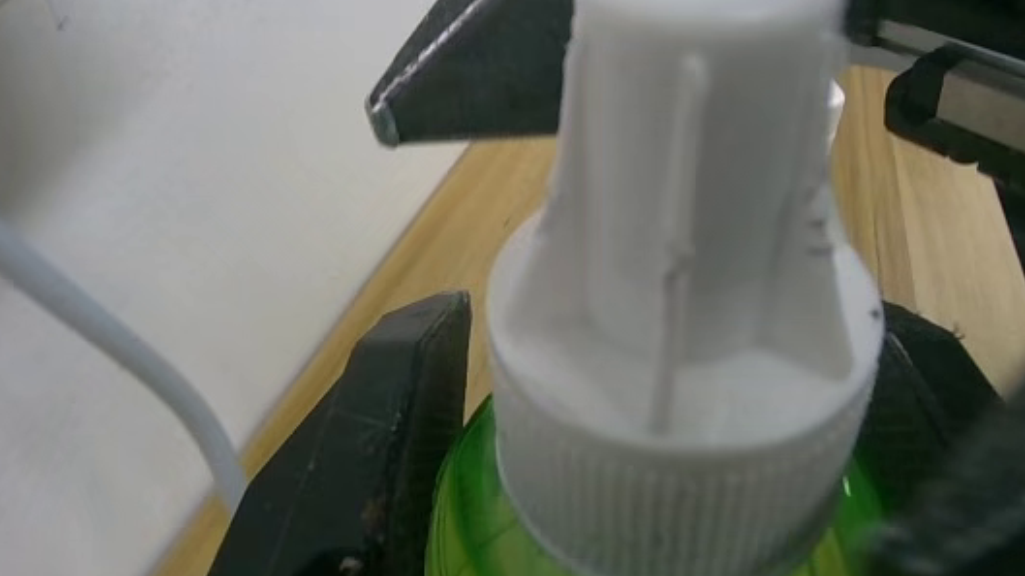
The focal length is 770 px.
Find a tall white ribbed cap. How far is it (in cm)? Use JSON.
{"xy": [746, 295], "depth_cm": 5.6}
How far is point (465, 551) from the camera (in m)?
0.064
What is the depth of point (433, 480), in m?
0.070
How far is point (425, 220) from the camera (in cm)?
38.8
